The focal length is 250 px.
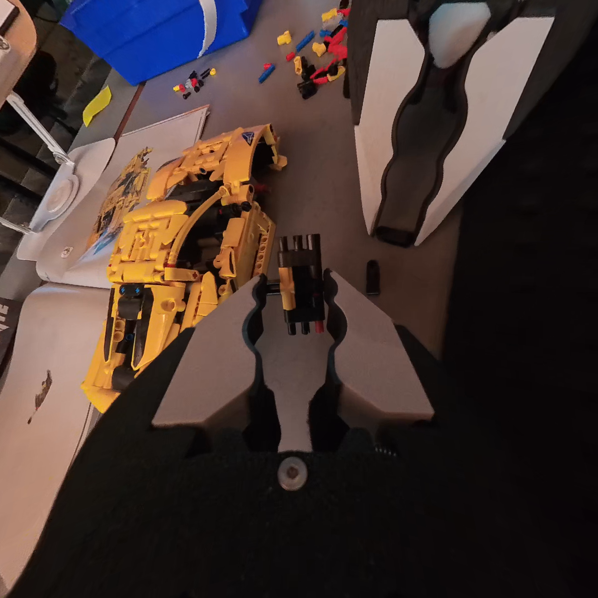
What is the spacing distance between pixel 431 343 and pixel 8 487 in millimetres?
417

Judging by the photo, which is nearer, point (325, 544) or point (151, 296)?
point (325, 544)

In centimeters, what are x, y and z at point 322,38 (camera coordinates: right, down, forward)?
(2.6, -28.4, 27.4)

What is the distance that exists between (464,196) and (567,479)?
0.153 m

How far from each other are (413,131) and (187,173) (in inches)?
7.50

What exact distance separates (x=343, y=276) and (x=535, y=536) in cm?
14.9

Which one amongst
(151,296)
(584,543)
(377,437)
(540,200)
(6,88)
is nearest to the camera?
(377,437)

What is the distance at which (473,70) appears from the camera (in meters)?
0.112

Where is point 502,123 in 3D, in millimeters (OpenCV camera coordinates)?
(94, -81, 116)

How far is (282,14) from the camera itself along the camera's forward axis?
323 mm

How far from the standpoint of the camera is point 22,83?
1.545 meters

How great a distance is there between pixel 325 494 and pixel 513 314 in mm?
125

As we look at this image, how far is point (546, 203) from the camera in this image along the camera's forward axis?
127mm

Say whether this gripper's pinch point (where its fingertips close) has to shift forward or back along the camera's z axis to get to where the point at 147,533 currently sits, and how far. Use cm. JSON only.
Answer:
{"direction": "back", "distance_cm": 11.1}

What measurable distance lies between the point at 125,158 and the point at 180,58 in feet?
0.581

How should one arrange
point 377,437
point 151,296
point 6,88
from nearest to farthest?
1. point 377,437
2. point 151,296
3. point 6,88

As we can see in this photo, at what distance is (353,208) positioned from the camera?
0.641 feet

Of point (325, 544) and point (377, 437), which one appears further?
point (377, 437)

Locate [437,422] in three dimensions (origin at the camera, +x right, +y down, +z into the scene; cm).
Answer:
(3.5, 3.1, 6.3)

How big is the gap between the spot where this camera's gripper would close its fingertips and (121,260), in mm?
133

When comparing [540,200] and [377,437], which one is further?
[540,200]

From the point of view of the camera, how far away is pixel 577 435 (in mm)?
100

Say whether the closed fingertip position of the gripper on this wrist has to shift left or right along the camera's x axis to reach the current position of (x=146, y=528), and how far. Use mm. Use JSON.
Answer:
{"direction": "left", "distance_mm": 26}

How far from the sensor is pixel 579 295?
0.112m

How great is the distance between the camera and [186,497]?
4.6cm

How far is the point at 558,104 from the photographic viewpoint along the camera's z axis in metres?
0.138

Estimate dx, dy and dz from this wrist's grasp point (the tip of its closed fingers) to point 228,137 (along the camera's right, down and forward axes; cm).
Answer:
(-6.3, -13.0, 7.1)
